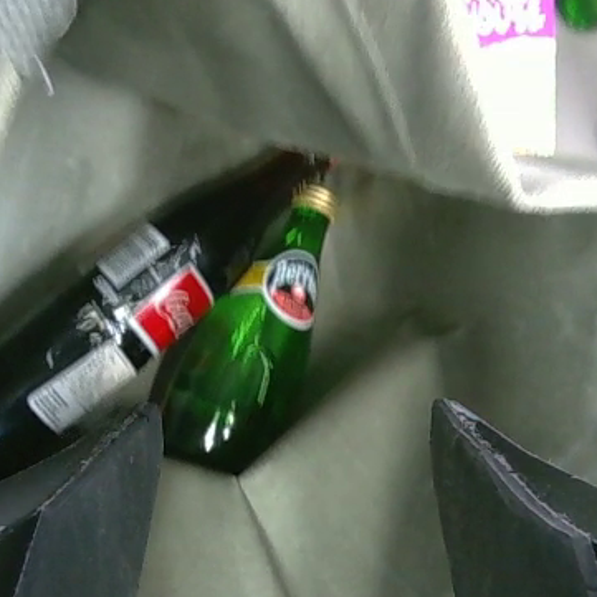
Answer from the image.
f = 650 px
Using column numbers that increase to the right, is the column of the dark cola bottle @ [28, 397] the bigger number compared with the green bottle @ [227, 397]? Return JSON.
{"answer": "no"}

A point one quarter of the way from the green bottle @ [227, 397] toward the dark cola bottle @ [28, 397] lies on which side of the green bottle @ [227, 397], right or left? Return JSON.
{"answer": "left"}

